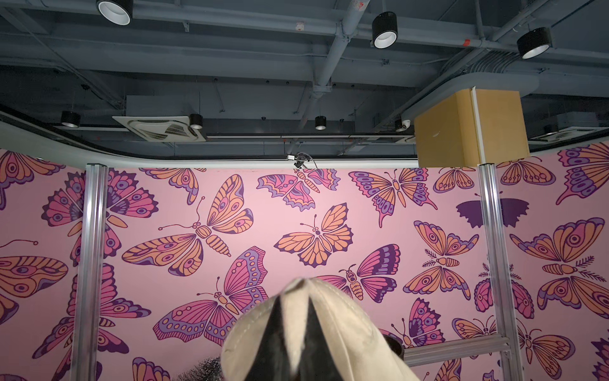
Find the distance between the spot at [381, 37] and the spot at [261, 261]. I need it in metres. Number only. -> 1.641
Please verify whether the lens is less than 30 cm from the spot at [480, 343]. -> no
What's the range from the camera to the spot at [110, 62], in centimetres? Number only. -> 208.6
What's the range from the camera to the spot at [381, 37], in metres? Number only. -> 1.507
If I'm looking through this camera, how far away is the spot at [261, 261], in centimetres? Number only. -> 63.5
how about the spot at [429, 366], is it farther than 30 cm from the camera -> yes
